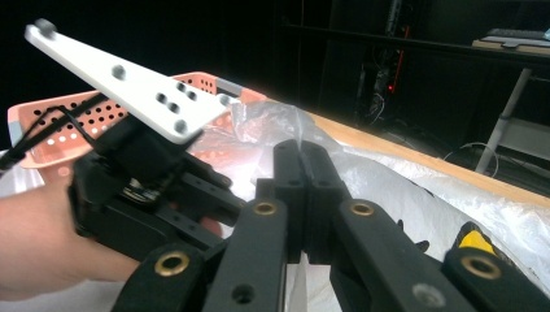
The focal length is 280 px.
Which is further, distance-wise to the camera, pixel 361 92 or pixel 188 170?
pixel 361 92

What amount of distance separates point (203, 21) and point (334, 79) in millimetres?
749

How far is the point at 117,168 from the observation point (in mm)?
152

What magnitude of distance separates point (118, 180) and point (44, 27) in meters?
0.075

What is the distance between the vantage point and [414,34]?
177.4 centimetres

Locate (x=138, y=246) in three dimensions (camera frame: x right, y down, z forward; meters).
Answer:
(-0.071, 0.047, 0.145)

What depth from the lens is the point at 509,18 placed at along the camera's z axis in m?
1.403

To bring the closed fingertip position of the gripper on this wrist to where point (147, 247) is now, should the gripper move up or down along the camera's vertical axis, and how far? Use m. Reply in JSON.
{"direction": "down", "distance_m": 0.041}

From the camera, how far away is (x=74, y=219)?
0.143m

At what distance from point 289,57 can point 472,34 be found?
101.7 cm

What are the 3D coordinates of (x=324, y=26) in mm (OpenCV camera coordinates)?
(246, -630, 1374)

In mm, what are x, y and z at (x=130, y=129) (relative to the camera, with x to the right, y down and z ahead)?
(-68, -13, 133)

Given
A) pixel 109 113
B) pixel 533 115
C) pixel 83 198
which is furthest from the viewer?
pixel 533 115

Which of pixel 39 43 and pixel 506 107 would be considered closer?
pixel 39 43

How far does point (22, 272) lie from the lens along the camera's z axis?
0.148 metres

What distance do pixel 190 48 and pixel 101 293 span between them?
131.1 cm

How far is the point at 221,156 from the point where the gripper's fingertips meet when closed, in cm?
29.3

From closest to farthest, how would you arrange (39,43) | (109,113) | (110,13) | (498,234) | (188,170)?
(39,43), (188,170), (498,234), (109,113), (110,13)

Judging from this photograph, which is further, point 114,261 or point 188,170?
point 188,170

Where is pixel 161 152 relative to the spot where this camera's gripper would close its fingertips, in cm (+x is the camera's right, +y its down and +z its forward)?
(-6.5, -0.8, 2.7)

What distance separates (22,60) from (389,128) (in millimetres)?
1969

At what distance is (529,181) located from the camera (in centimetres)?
146.0

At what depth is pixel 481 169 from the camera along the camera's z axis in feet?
4.670

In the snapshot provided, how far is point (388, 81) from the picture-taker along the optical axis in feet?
6.355

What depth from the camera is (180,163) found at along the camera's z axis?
19.0 cm

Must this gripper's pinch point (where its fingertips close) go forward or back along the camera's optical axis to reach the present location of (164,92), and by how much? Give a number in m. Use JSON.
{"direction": "forward", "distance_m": 0.023}

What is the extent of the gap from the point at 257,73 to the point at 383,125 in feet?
3.253
